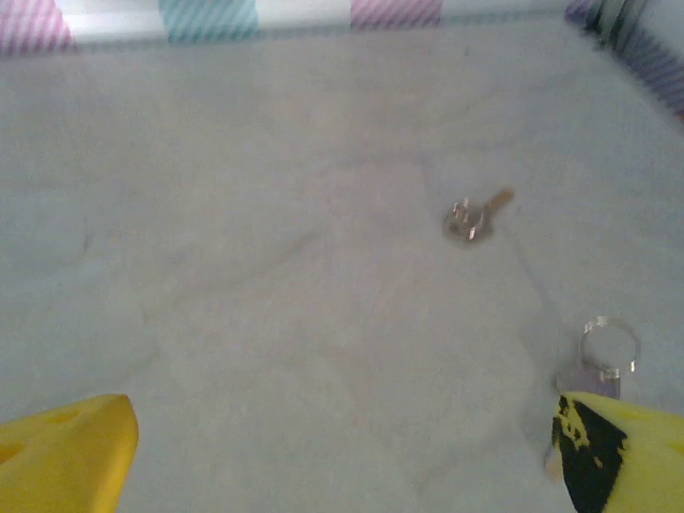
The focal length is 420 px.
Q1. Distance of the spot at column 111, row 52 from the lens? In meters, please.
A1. 0.373 m

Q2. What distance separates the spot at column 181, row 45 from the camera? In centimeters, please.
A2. 37.7 cm

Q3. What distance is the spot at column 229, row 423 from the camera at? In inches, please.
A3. 6.4 in

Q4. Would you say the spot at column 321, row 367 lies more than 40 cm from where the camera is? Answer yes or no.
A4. no

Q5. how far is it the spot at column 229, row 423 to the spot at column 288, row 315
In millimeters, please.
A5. 52 mm

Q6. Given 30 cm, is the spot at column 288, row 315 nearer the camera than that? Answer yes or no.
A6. yes

